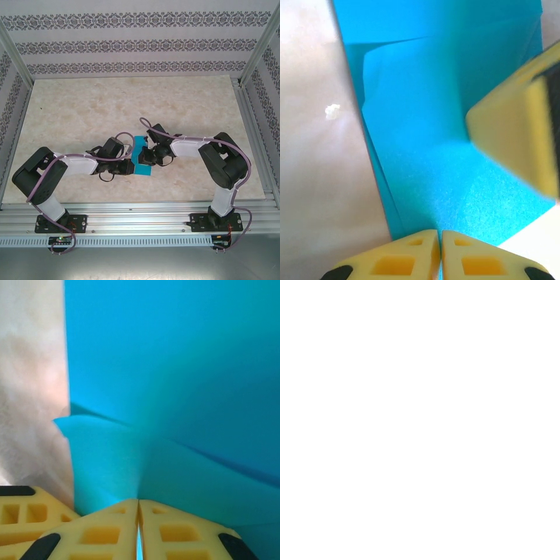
The small white crumb @ (x=332, y=111) closer than 80 mm to the fingertips? True or false? True
